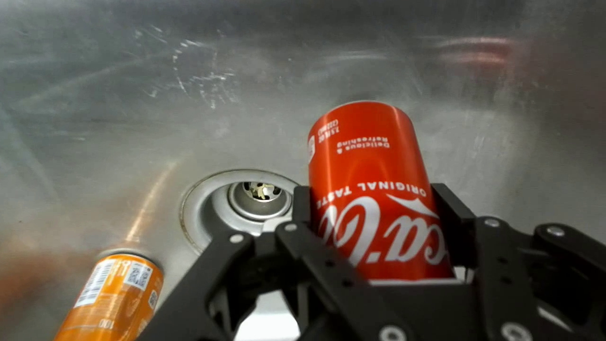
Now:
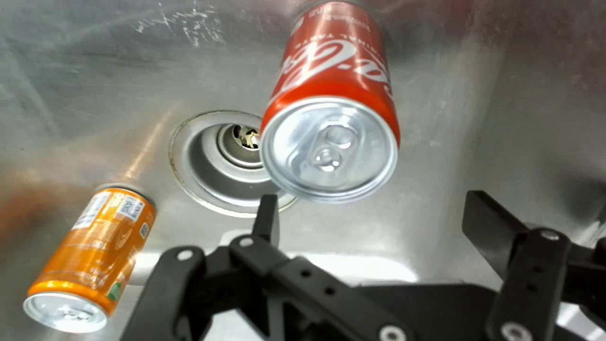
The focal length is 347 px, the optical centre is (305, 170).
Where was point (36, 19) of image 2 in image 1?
[40, 88]
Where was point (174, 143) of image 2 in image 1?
[186, 204]
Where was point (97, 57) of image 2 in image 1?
[105, 123]
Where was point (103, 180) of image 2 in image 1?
[106, 246]
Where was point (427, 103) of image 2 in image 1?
[456, 154]
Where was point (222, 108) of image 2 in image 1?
[238, 167]
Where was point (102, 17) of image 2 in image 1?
[112, 84]
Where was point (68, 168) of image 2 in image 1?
[69, 236]
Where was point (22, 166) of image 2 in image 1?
[18, 239]
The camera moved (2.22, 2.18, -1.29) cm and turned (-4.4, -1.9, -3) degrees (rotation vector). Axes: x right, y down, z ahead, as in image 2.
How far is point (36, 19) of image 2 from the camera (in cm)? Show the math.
Same point in image 1: (40, 88)
Lens distortion: small
Without the rotation = (40, 88) rotated by (4.4, 1.9, 3) degrees = (57, 48)
Disparity in y = 48 - 19 = 29 px
Pixels from centre = 48 - 170 = -122 px
Depth = (focal length × move down - pixels from centre × move ahead) / disparity = (347 × 2.18 - (-122) × (-1.29)) / 29 = (756.46 - 157.38) / 29 = 599.08 / 29 = 20.7 cm
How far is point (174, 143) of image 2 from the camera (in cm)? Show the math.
Same point in image 1: (186, 204)
Lens distortion: small
Without the rotation = (186, 204) rotated by (4.4, 1.9, 3) degrees = (198, 171)
Disparity in y = 171 - 143 = 28 px
Pixels from centre = 171 - 170 = 1 px
Depth = (focal length × move down - pixels from centre × move ahead) / disparity = (347 × 2.18 - 1 × (-1.29)) / 28 = (756.46 - (-1.29)) / 28 = 757.75 / 28 = 27.1 cm
